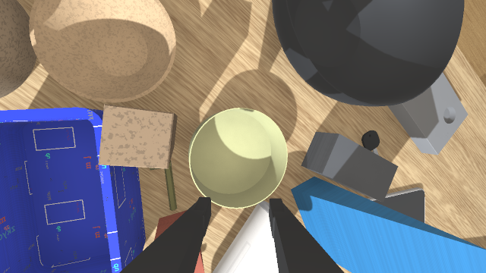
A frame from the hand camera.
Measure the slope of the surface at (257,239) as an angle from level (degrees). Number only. 55
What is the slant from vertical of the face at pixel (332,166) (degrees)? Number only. 90
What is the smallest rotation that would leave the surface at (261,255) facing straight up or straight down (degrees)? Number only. 33
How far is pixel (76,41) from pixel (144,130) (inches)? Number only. 6
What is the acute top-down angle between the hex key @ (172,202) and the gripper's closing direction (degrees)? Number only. 84
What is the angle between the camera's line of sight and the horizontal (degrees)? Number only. 74
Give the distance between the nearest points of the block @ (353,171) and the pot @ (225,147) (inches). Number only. 2
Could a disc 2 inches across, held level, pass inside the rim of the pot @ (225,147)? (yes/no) Yes
